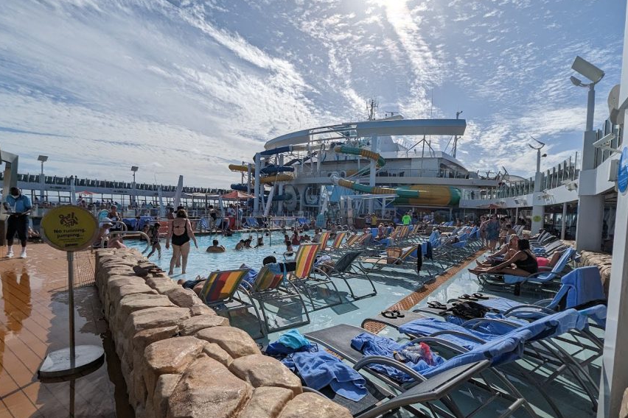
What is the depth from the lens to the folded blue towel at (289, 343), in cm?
282.8
